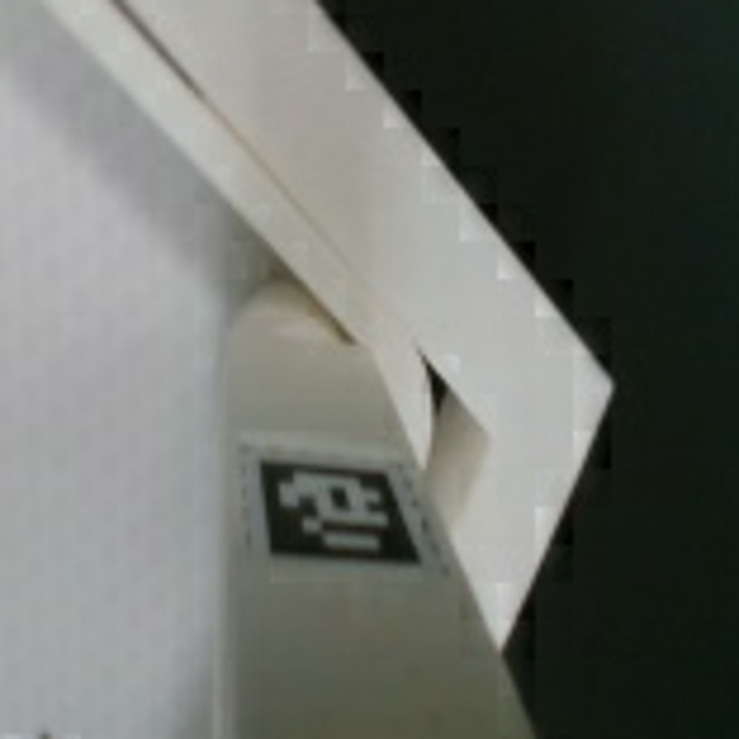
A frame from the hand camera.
farthest of the leg seen at column 371, row 613 and the point at column 518, row 201: the point at column 518, row 201
the point at column 225, row 333 camera range: 17.6 cm
the point at column 727, row 291 depth estimate: 20.4 cm
Distance (the leg seen at column 371, row 613, the point at column 727, row 291): 14.8 cm
the point at column 281, row 130 depth: 15.0 cm
which farther the point at column 40, row 163 or the point at column 376, row 580: the point at column 40, row 163
the point at column 281, row 130 → the point at column 225, row 333 length: 3.8 cm
